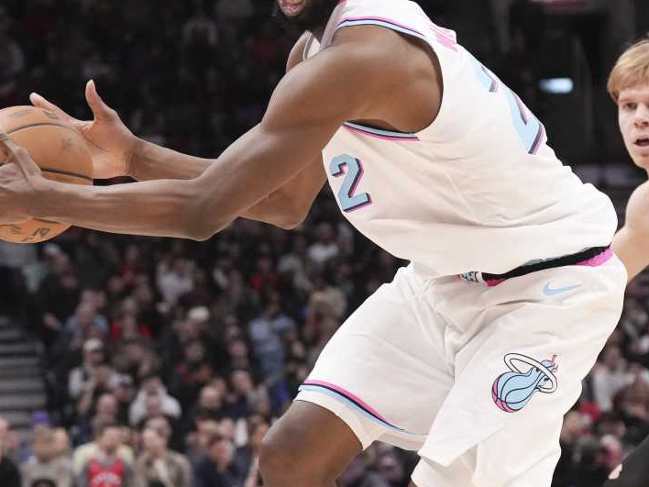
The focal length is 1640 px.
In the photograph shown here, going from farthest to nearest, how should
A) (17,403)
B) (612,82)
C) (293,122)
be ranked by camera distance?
(17,403)
(612,82)
(293,122)

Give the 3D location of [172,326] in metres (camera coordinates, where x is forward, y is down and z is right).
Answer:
(15.91, 0.81, -1.46)

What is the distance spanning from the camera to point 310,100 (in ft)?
10.6

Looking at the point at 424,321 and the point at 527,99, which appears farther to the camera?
the point at 527,99

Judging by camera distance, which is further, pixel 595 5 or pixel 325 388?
pixel 595 5

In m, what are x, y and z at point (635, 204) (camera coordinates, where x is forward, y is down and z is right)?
(4.79, -0.12, 0.91)

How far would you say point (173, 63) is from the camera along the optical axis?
21.9 m

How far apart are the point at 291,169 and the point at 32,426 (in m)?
12.7

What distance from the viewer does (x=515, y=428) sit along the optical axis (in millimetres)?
3556

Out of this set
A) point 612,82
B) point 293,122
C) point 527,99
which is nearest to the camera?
point 293,122

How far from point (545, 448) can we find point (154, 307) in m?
13.3

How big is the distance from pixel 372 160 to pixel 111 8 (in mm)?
19337

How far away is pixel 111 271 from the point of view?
713 inches

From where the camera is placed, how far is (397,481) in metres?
13.1

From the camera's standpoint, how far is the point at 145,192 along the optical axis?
3.14 m

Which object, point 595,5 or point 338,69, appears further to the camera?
point 595,5

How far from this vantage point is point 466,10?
2369 cm

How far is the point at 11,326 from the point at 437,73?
15466mm

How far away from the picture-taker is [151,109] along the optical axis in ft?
68.9

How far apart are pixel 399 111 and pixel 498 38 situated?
66.8 feet

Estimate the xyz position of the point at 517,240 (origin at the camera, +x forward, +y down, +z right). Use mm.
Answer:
(3651, -6, 429)

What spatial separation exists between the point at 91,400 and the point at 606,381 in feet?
15.0

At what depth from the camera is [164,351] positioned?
1566cm
